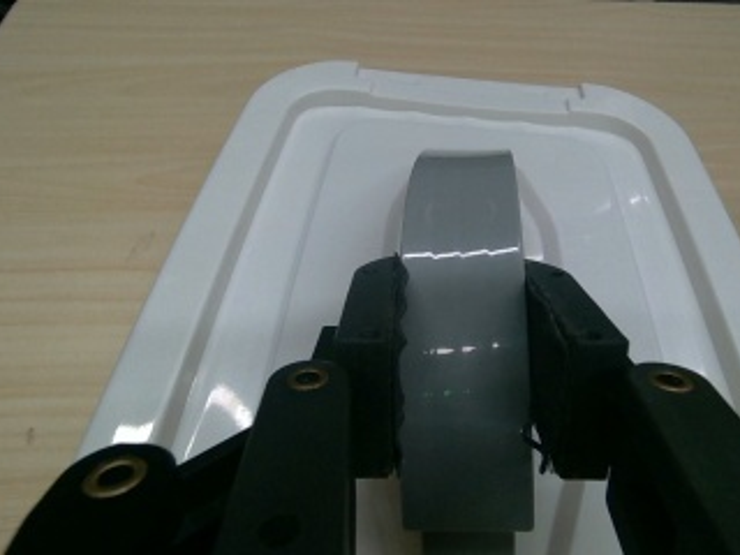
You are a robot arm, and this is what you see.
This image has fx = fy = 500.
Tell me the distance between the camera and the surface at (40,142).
26 cm, roughly.
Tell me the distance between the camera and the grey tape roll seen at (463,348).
10 cm, roughly.
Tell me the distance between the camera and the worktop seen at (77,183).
24 cm, roughly.
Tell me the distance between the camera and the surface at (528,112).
25 cm, roughly.
